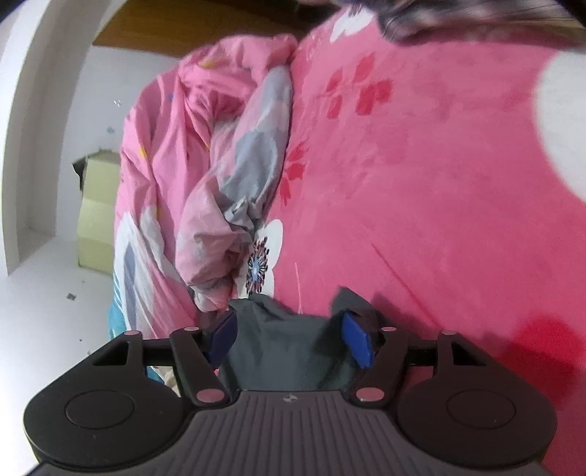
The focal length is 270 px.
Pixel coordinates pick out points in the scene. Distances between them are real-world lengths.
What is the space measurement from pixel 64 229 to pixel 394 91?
3.128 m

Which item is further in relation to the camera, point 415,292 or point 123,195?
point 123,195

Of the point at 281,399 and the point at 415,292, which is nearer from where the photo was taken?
the point at 281,399

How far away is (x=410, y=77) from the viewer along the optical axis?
0.664 feet

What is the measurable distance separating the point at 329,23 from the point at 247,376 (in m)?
0.765

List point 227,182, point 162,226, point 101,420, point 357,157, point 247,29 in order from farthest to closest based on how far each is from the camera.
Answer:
1. point 247,29
2. point 162,226
3. point 227,182
4. point 357,157
5. point 101,420

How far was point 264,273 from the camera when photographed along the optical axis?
0.479 m

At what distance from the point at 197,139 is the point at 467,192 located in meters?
0.755

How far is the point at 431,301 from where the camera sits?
0.147m

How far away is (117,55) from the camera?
1620 millimetres

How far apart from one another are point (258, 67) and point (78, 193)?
2.425 metres

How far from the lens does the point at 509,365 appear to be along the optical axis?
86 mm

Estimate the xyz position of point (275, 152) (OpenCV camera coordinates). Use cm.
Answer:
(-2.8, -19.2, 50.9)

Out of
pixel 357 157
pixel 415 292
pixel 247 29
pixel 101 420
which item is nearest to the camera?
pixel 101 420

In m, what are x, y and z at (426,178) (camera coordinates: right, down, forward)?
(0.097, -0.052, 0.173)

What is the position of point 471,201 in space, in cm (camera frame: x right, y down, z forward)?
(10.6, -2.9, 13.3)

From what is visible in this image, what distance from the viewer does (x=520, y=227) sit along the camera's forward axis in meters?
0.099

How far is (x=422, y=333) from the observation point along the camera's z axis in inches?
5.76

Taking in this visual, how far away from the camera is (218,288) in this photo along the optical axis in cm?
64.2

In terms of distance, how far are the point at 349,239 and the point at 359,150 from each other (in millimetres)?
100

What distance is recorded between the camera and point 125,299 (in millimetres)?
689

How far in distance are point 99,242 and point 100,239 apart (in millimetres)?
31
